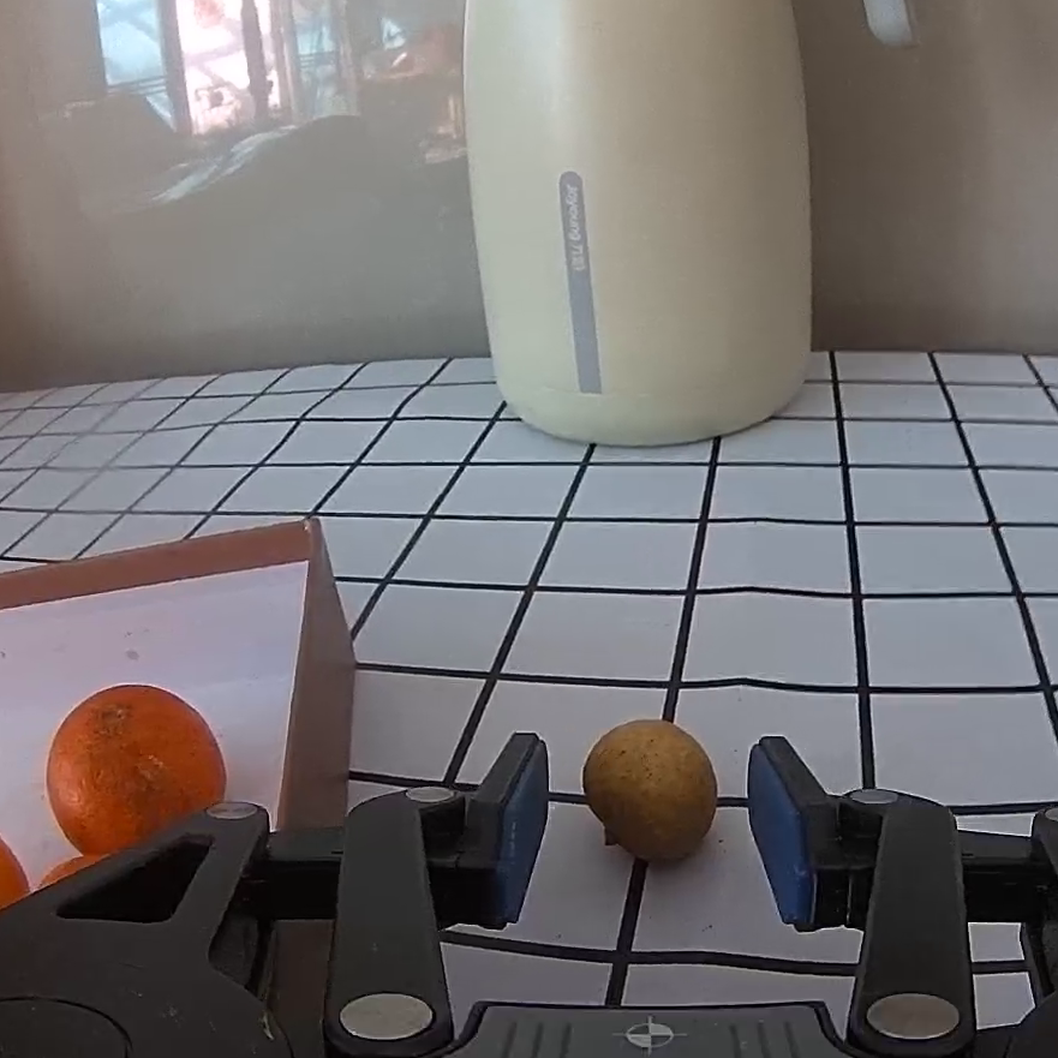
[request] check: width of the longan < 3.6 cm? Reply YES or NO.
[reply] YES
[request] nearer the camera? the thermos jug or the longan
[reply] the longan
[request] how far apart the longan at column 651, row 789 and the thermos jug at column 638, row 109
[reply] 22.3 cm
